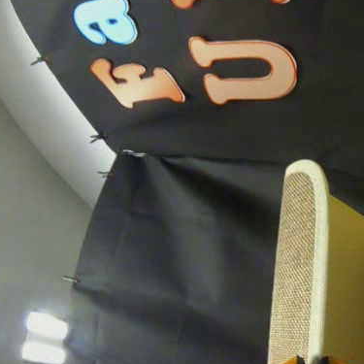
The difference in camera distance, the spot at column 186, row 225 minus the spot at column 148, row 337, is 7.7 inches.
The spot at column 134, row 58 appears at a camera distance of 40.2 inches.
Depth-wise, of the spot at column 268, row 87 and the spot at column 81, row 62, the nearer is the spot at column 268, row 87.
